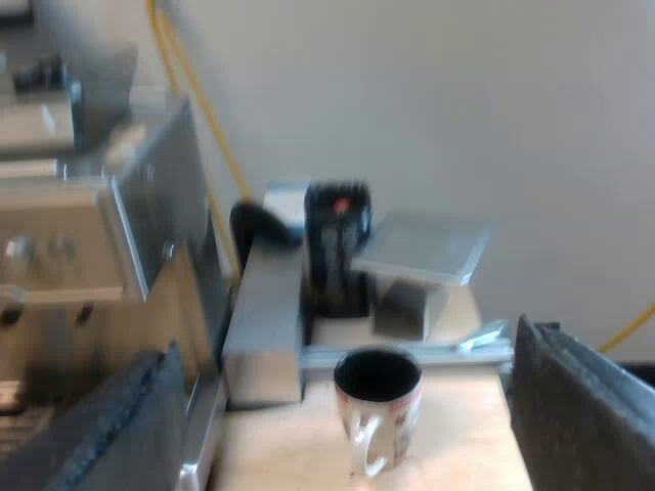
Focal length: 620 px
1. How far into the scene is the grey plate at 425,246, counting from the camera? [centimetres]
75
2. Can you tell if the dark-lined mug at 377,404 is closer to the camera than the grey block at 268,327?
Yes
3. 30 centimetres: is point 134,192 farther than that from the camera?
Yes
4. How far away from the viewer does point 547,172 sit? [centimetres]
116
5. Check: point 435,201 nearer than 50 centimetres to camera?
No
